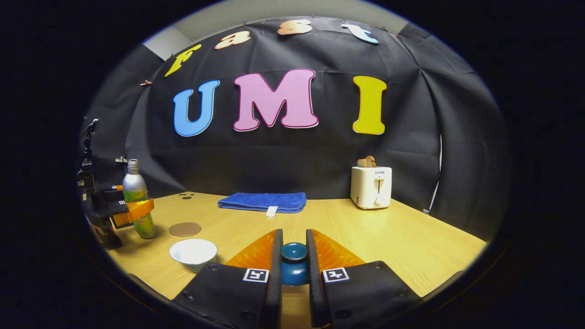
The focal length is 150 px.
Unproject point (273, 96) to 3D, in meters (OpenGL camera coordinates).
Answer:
(-0.087, 0.366, -0.575)

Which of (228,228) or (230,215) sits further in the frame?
(230,215)

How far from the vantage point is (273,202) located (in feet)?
1.94

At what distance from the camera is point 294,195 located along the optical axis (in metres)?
0.68

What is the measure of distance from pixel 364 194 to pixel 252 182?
515 mm

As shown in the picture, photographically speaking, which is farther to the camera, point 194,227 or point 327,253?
point 194,227

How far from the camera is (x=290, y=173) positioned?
2.229ft

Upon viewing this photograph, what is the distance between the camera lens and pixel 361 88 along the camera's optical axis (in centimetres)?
51.7

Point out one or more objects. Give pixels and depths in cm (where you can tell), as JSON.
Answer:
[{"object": "wooden counter", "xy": [411, 242]}, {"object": "round brown coaster", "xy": [185, 229], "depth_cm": 30.3}, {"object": "white teacup", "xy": [193, 253]}, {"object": "white toaster", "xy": [371, 187], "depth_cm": 45.7}, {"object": "folded blue towel", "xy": [263, 202], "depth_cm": 59.3}, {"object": "water bottle", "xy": [135, 184]}]

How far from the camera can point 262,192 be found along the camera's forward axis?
0.71m

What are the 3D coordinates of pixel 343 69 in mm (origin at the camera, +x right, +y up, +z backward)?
(234, 524, -505)

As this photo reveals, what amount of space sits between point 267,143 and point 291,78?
36.3cm

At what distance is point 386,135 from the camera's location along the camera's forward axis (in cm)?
57.0

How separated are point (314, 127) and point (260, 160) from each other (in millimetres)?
299

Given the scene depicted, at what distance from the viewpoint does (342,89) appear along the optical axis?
539 millimetres

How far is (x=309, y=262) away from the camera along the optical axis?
8.2cm

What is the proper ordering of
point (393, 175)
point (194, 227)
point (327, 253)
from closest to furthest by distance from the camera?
point (327, 253) → point (194, 227) → point (393, 175)

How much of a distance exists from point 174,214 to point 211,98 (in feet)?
2.09
